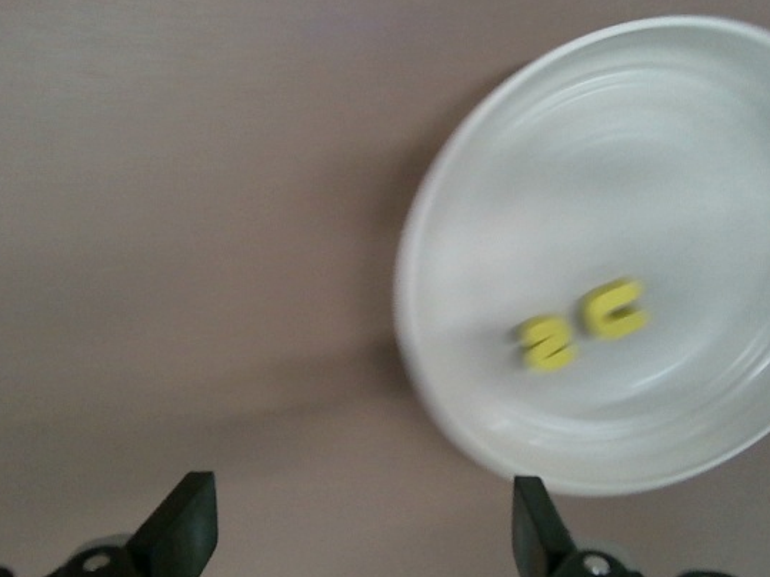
Q1. My fingers vs the plate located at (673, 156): how far apart, left to right, in millimetres? Answer in JSON. Positive means right.
A1. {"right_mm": 122}

Q2. Would the plate remain out ahead of the end effector after it moves 38 mm forward? Answer in JSON.
A2. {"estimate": true}

Q3. Please report the up or down distance, in the wrist camera image, between the gripper's pointing line and the plate. Use millimetres. Answer in JSON. Use signs: + is down.
A3. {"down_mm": -107}

